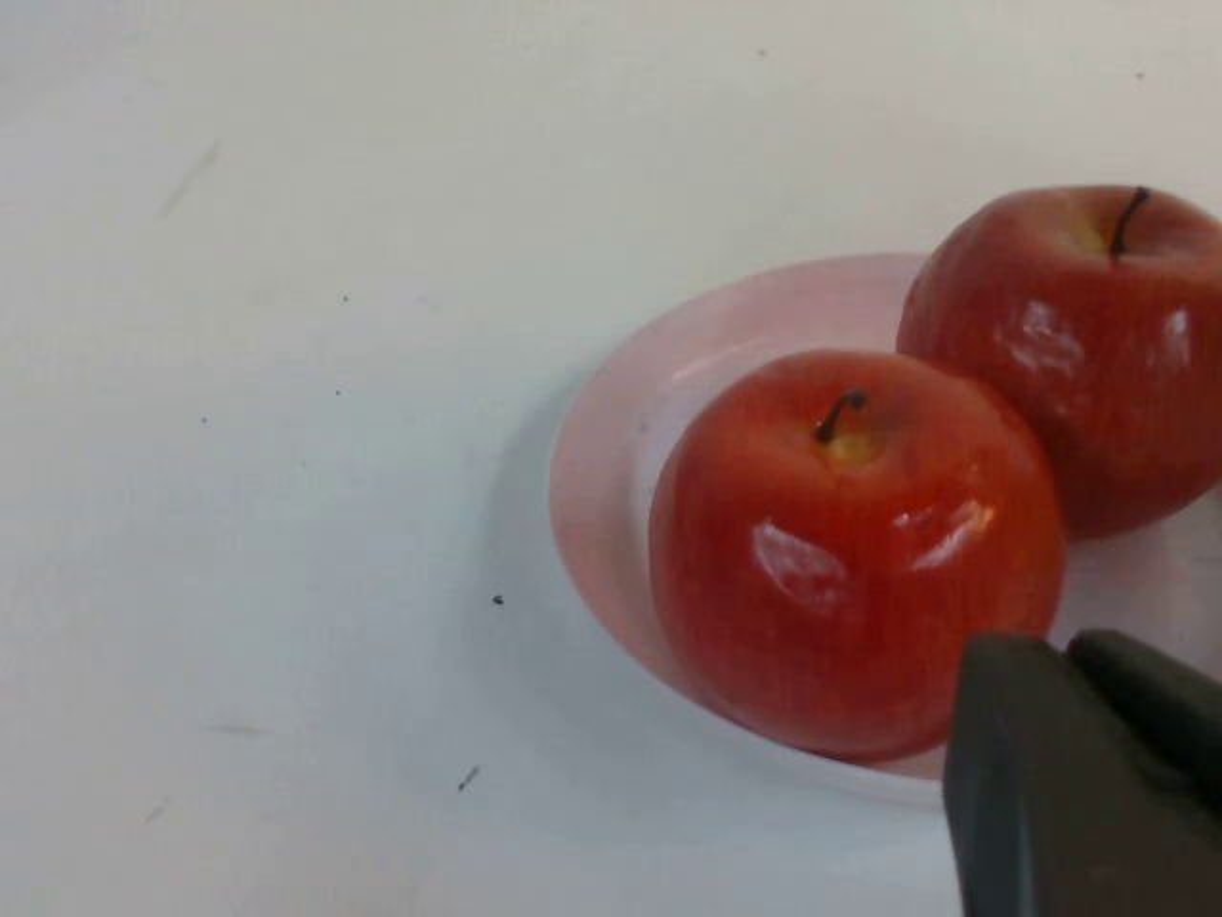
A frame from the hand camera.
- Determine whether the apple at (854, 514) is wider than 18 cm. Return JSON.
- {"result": false}
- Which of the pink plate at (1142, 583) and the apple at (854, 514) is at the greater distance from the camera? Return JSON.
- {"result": "pink plate"}
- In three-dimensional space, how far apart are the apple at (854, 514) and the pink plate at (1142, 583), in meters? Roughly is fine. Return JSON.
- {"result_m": 0.11}
